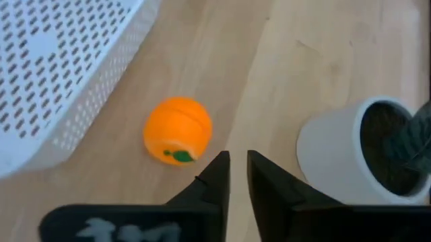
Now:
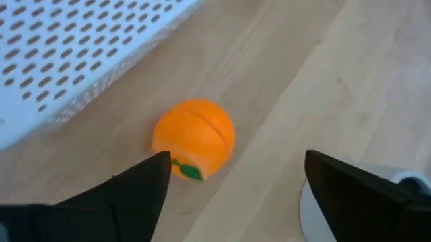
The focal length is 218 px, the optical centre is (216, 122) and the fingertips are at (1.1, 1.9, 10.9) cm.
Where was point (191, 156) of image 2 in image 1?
[178, 144]
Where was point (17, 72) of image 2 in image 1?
[10, 118]
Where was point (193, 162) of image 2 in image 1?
[181, 148]
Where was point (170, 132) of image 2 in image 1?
[155, 128]
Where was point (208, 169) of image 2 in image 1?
[196, 150]
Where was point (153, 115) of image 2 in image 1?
[143, 123]
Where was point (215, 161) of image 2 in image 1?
[200, 142]
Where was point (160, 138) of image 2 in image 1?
[149, 137]
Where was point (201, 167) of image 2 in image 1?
[189, 150]
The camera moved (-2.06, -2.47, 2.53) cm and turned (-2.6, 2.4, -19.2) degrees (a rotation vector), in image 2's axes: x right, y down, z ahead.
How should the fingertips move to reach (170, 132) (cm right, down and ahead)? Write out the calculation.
Same point in image 1: (155, 128)
Lens distortion: small
With the camera's turn undone = (155, 128) rotated by (2.6, -2.4, 19.2) degrees = (148, 96)
Disparity in y = 96 - 132 = -36 px
Pixels from centre = 96 - 122 = -26 px
Depth = (focal length * move down - pixels from centre * move ahead) / disparity = (218 * (-2.47) - (-26) * 2.53) / (-36) = (-538.46 - (-65.78)) / (-36) = -472.68 / (-36) = 13.1 cm
Right of the camera = (x - centre x) * depth / focal length = (170 - 216) * 13.1 / 218 = -2.8 cm
Down from the camera = (y - centre y) * depth / focal length = (132 - 122) * 13.1 / 218 = 0.6 cm
Offset = (right, down, depth) - fingertips = (-2.8, 0.6, 13.1) - (1.1, 1.9, 10.9) = (-3.9, -1.3, 2.2) cm
Would closing now pinch that exact spot? no
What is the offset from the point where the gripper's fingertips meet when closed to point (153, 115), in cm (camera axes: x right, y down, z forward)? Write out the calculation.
Same point in image 1: (143, 123)
Lens distortion: small
With the camera's turn undone = (143, 123) rotated by (2.6, -2.4, 19.2) degrees = (138, 87)
Disparity in y = 87 - 115 = -28 px
Pixels from centre = 87 - 122 = -35 px
Depth = (focal length * move down - pixels from centre * move ahead) / disparity = (218 * (-2.47) - (-35) * 2.53) / (-28) = (-538.46 - (-88.55)) / (-28) = -449.91 / (-28) = 16.1 cm
Right of the camera = (x - centre x) * depth / focal length = (153 - 216) * 16.1 / 218 = -4.7 cm
Down from the camera = (y - centre y) * depth / focal length = (115 - 122) * 16.1 / 218 = -0.5 cm
Offset = (right, down, depth) - fingertips = (-4.7, -0.5, 16.1) - (1.1, 1.9, 10.9) = (-5.8, -2.4, 5.2) cm
Would closing now pinch that exact spot? no
